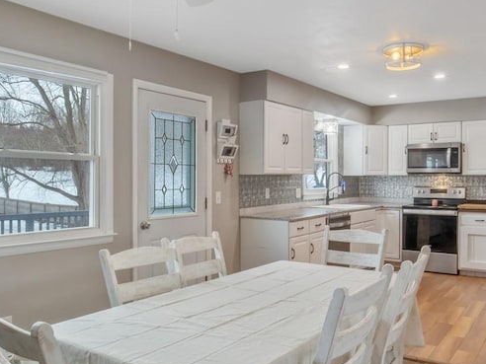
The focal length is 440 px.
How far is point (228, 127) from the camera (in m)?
4.285
